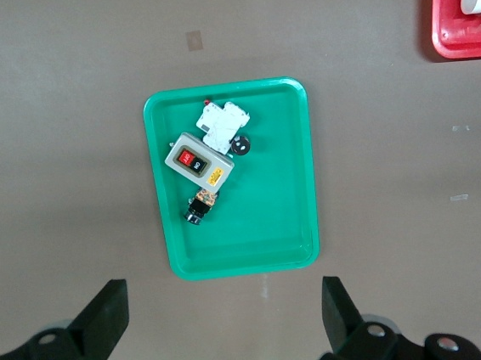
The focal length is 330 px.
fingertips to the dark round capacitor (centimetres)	36
